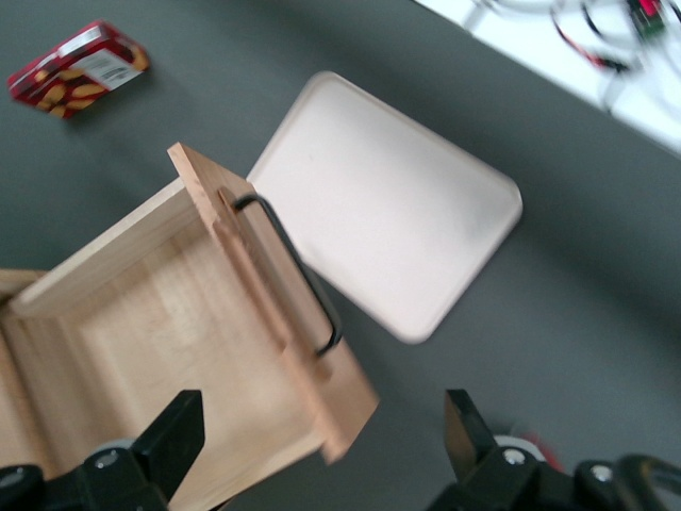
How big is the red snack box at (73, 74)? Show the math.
Physical size: about 21.1 cm
Opposite edges: (27, 103), (129, 39)
Size in the image = sqrt((129 - 27)^2 + (103 - 39)^2) = 120 px
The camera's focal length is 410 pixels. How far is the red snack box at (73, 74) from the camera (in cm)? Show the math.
Distance = focal length * physical size / size in the image = 410 * 21.1 / 120 = 72.1 cm
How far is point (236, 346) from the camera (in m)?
0.407
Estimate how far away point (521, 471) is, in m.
0.090
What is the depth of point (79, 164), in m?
0.763
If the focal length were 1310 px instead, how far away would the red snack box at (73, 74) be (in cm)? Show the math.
Distance = focal length * physical size / size in the image = 1310 * 21.1 / 120 = 230.3 cm
